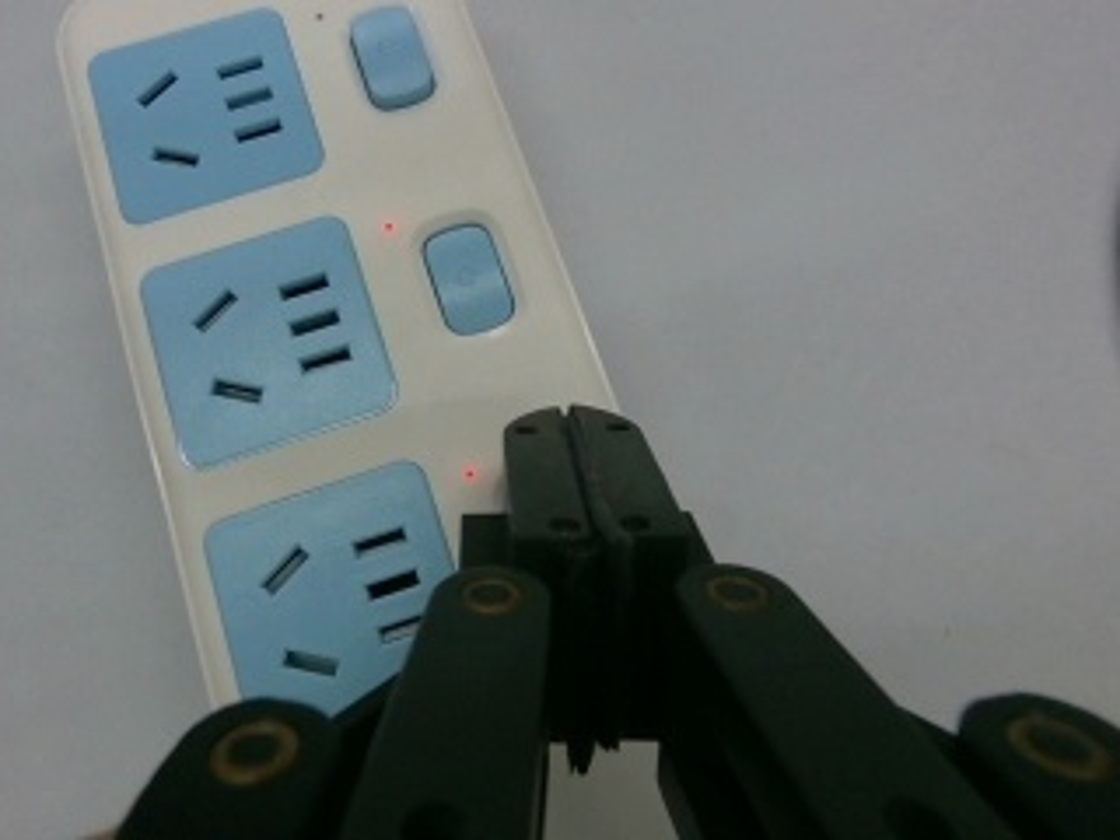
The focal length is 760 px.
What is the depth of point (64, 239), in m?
0.15
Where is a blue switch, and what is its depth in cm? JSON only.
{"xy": [386, 43], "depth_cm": 12.9}
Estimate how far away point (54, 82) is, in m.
0.16
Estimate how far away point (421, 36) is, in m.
0.13
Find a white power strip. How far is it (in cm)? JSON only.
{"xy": [351, 323], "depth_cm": 11.9}
